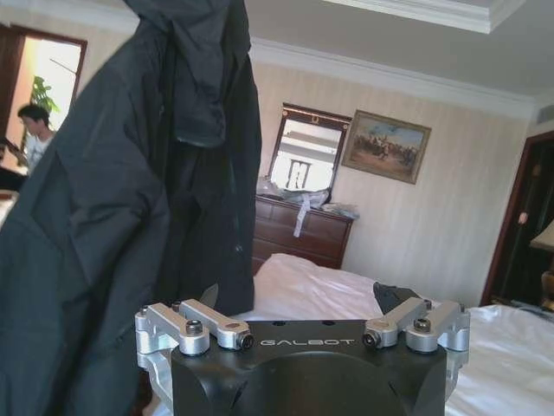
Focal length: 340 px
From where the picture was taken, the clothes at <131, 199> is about 0.45 m away.
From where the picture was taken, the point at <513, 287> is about 3.43 m away.
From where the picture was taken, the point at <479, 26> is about 2.60 m away.
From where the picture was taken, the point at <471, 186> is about 3.60 m away.
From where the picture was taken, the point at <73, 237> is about 0.43 m away.
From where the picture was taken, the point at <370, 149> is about 3.67 m away.
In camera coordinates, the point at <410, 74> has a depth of 3.60 m.
